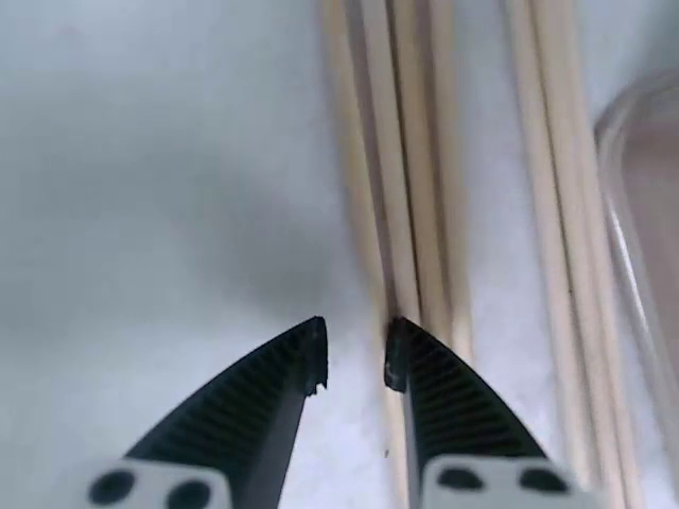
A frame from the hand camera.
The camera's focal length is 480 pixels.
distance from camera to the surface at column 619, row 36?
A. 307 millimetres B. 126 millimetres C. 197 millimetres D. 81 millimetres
B. 126 millimetres
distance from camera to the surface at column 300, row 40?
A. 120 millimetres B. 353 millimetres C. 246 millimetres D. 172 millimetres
A. 120 millimetres
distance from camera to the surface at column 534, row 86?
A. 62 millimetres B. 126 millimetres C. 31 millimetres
B. 126 millimetres
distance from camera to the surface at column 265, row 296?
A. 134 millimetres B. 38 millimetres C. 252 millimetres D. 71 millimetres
A. 134 millimetres
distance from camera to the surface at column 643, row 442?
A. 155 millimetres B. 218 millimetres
A. 155 millimetres
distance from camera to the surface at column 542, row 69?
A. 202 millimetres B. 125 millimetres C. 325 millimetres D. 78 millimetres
B. 125 millimetres
